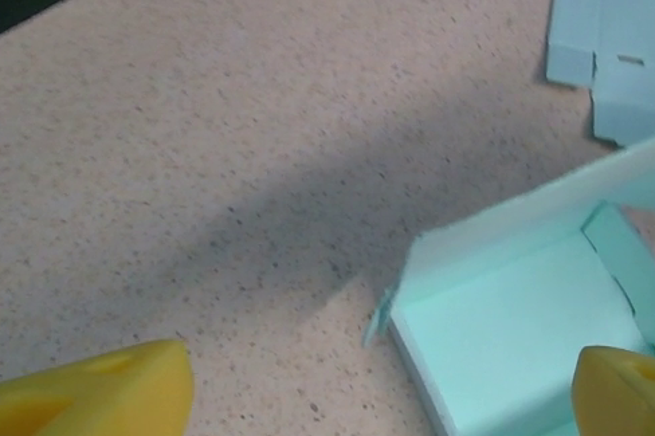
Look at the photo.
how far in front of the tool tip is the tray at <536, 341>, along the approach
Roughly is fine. 0.17 m
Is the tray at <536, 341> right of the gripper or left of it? right
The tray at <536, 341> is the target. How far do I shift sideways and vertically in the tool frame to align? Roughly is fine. right: 0.09 m; down: 0.16 m
